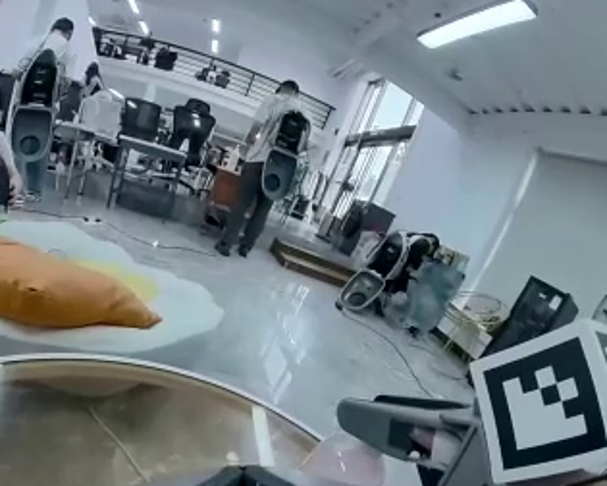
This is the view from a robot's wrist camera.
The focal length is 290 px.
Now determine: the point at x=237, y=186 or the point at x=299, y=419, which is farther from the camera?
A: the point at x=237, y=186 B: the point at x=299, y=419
A
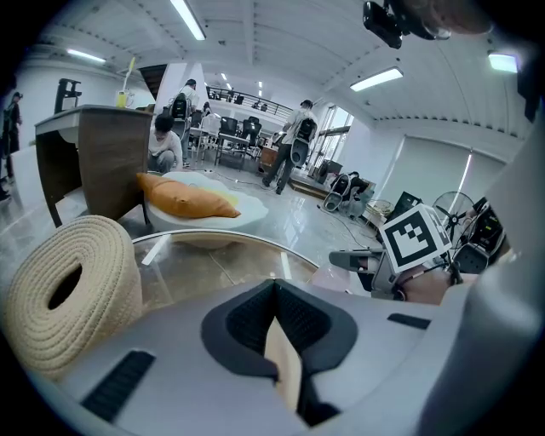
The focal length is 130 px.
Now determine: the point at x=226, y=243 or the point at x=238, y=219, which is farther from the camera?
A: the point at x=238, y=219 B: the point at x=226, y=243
A
